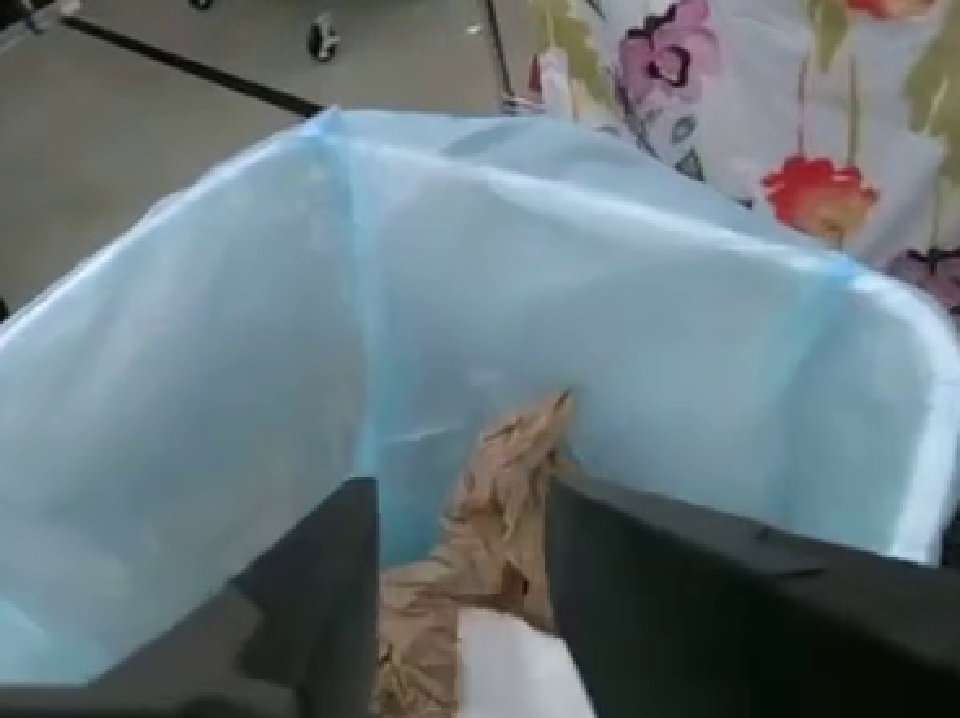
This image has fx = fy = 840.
> Along the approach axis only, how far from the fingertips to the brown paper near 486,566? Use cm. Roughly is fine. Leave out the unit.
12
> Looking at the gripper, is the brown paper off to its left or its right?
right
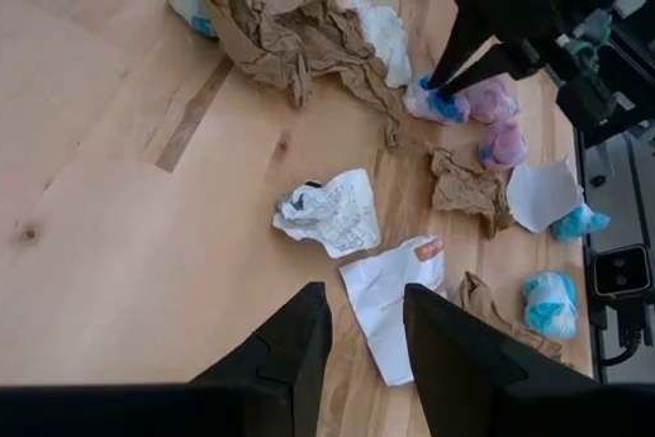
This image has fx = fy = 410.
> Along the approach axis only, how far from the fingertips to the white paper scrap near 324,214? Use cm. Roughly is fine. Leave out the unit.
14
> Looking at the gripper, is the white paper scrap near 324,214 off to its left or its right?
left
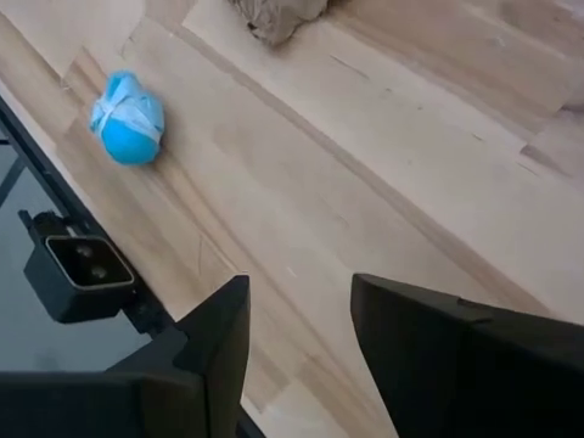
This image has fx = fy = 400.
> Along the approach axis only, how far from the fingertips to the small blue scrap? Use cm. Roughly is fine. Leave out the unit.
14
> Looking at the gripper, is the small blue scrap off to its left or its right?
left
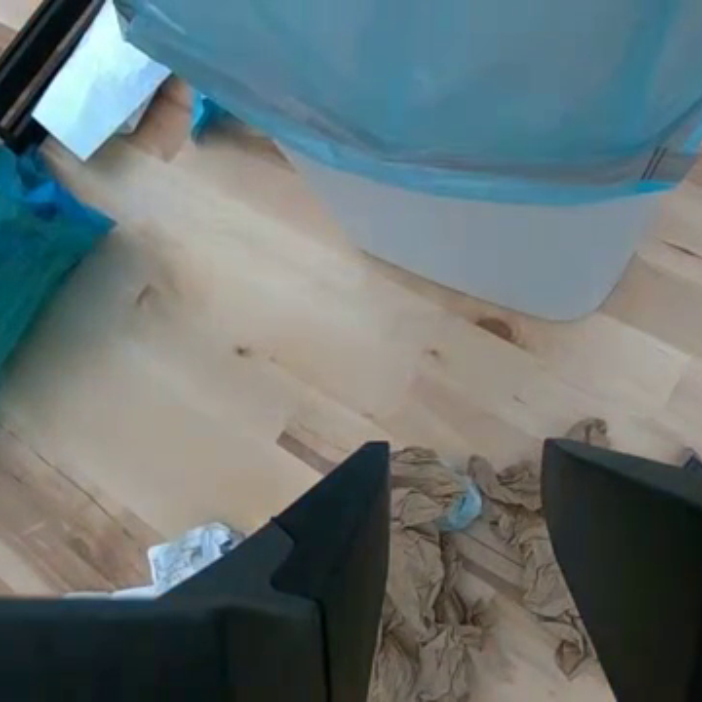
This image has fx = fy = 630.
> Along the approach axis only, how far from the fingertips to the pale-blue bag near 506,100? Use cm. Roughly is fine. Leave out the unit.
8
> Looking at the gripper, is the pale-blue bag near 506,100 off to its left or its right?
right
